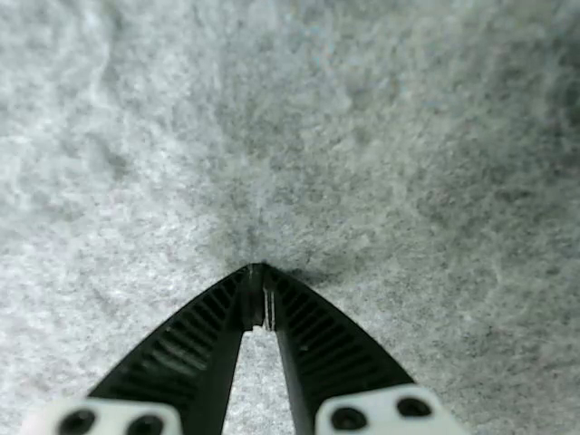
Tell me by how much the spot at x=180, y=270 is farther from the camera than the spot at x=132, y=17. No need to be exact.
By about 42 millimeters.
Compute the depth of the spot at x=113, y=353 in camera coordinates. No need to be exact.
Close to 163 millimeters.
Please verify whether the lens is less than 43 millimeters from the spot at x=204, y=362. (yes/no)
No
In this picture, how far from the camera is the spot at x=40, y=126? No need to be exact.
About 112 millimeters from the camera.
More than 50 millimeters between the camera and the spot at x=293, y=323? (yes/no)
Yes
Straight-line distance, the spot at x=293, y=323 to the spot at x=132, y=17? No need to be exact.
Best guess: 83 millimeters.
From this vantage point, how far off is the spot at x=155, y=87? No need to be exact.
Roughly 107 millimeters from the viewpoint.
